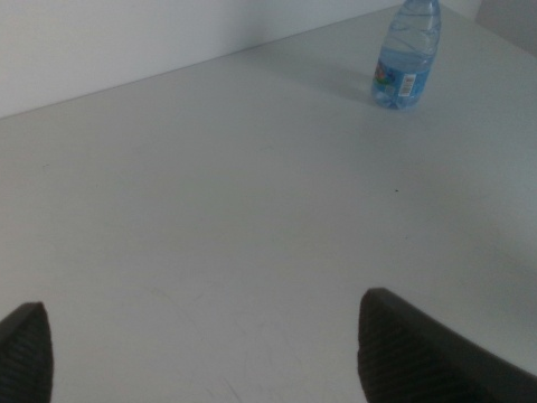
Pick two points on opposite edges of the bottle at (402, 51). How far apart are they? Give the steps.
Real size ≈ 6.1 cm
Endpoints: (383, 46), (434, 59)
Size in pixels = √((434 − 383)² + (59 − 46)²) = 53 px
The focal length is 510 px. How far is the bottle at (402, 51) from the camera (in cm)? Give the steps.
Depth = focal length × real size ÷ size in pixels = 510 × 6.1 ÷ 53 = 58.7 cm
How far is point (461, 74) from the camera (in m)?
0.69
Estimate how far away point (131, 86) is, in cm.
70.8
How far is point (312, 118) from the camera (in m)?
0.65
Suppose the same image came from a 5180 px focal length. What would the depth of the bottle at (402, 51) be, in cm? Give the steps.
Depth = focal length × real size ÷ size in pixels = 5180 × 6.1 ÷ 53 = 596.2 cm
